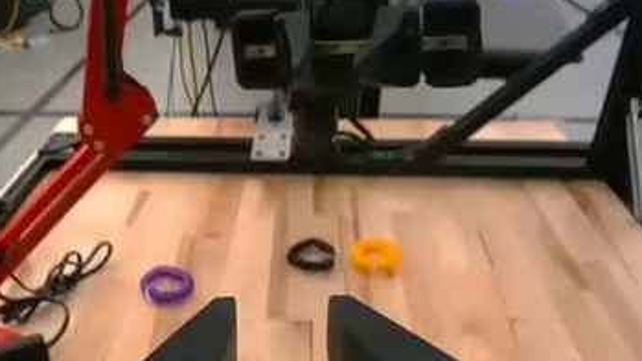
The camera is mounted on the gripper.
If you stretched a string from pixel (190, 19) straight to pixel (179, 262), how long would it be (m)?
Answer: roughly 0.70 metres
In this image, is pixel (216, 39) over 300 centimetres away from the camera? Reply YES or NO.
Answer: NO
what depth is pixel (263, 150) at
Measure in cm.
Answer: roughly 80 centimetres
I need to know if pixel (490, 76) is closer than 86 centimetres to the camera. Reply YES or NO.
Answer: NO
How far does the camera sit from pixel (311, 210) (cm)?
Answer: roughly 72 centimetres
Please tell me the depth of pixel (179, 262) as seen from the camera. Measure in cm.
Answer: roughly 61 centimetres
